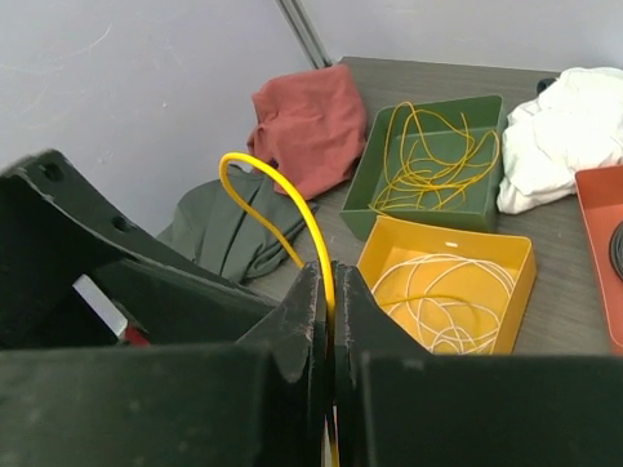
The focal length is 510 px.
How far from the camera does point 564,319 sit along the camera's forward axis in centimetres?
49.9

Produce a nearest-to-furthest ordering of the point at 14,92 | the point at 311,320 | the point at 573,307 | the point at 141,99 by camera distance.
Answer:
the point at 311,320
the point at 573,307
the point at 14,92
the point at 141,99

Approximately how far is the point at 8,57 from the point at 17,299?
59.0 centimetres

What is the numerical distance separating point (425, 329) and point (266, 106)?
397 millimetres

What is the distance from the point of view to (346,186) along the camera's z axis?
75.2 centimetres

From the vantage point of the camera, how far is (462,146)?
2.255 ft

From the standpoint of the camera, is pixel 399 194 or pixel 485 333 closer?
pixel 485 333

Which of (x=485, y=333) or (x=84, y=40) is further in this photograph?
(x=84, y=40)

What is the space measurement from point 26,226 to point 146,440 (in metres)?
0.194

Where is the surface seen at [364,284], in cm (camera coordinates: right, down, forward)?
(1.3, 1.2, 12.1)

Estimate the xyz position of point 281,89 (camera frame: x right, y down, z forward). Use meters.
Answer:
(-0.043, -0.212, 0.742)

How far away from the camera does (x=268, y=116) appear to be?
75.0 cm

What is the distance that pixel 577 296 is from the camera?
0.506 meters

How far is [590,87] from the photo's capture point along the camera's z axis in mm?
566

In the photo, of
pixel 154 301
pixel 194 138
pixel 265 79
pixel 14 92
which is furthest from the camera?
pixel 265 79

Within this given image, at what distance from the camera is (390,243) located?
62.9 cm

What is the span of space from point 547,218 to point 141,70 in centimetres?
61.2

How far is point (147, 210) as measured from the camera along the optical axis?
84.5 cm

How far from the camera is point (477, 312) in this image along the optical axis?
1.780 ft

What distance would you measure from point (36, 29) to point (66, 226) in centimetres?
59.4

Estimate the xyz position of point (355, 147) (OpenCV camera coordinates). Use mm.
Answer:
(65, -126, 736)

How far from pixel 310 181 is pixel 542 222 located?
0.326 metres
